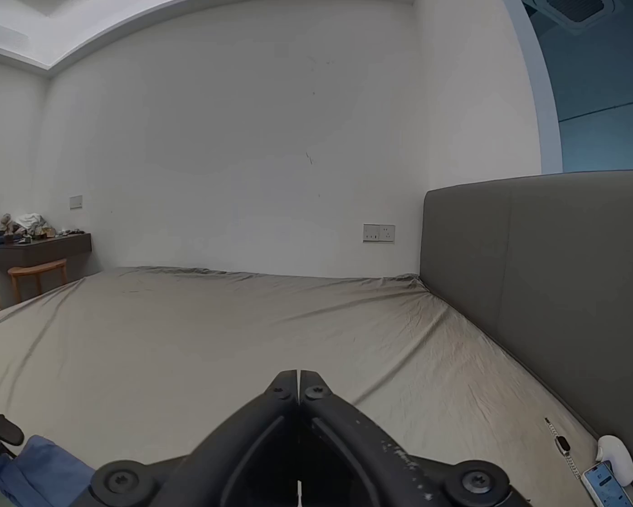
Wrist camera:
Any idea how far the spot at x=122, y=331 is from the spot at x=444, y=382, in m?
0.94 metres

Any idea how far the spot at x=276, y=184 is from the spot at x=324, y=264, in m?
0.52 metres

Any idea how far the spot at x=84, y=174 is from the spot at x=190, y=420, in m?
2.02 metres

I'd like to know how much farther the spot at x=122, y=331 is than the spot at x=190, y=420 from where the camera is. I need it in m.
0.28 metres

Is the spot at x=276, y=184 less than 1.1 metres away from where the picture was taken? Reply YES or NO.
NO

